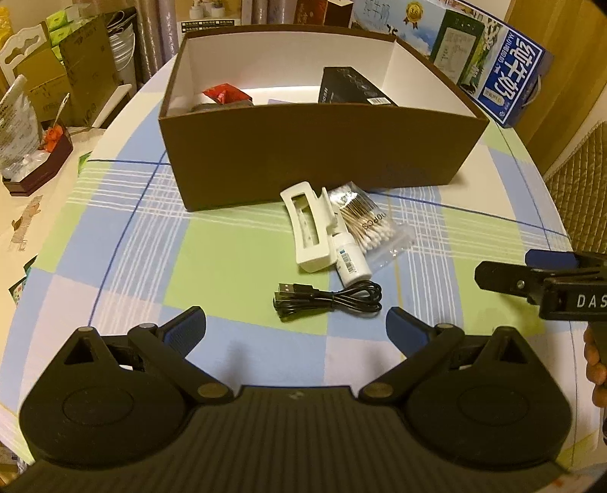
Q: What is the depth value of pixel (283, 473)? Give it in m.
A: It's roughly 0.04 m from the lens.
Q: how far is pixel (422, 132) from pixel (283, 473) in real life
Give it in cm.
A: They're about 30 cm apart.
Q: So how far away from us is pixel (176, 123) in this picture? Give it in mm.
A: I'd say 193 mm.
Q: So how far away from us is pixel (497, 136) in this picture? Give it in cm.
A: 45 cm, roughly.
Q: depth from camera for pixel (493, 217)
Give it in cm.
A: 33 cm or so.
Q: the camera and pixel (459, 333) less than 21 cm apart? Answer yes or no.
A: Yes
